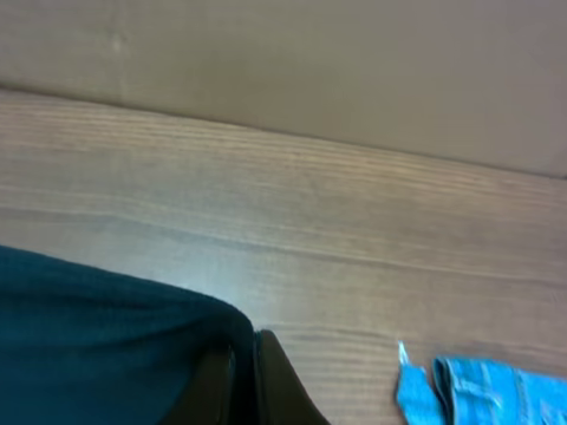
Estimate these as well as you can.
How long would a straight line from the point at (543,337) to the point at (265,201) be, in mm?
Around 375 mm, point to point.

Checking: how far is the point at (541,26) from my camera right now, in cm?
That's 40 cm.

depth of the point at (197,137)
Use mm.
It's roughly 494 mm from the lens.

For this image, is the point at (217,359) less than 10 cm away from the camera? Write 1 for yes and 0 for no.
1

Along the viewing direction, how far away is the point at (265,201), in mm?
479 mm from the camera.

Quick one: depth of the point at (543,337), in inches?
Roughly 20 in from the viewpoint.

